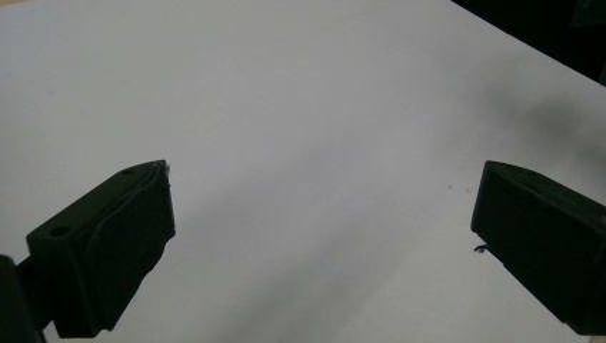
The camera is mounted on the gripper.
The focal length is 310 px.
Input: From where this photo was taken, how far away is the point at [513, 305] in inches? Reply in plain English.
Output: Along the camera's viewing axis, the point at [513, 305] is 7.7 in out.
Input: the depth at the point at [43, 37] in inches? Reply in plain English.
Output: The distance from the camera to the point at [43, 37] is 9.9 in.
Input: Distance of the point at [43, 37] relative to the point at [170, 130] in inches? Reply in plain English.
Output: Going straight from the point at [170, 130] to the point at [43, 37] covers 5.7 in.
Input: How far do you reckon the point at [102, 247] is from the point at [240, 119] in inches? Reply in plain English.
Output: The point at [102, 247] and the point at [240, 119] sit about 7.4 in from each other.
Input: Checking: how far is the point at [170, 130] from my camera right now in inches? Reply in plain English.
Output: The distance between the lens and the point at [170, 130] is 8.8 in.
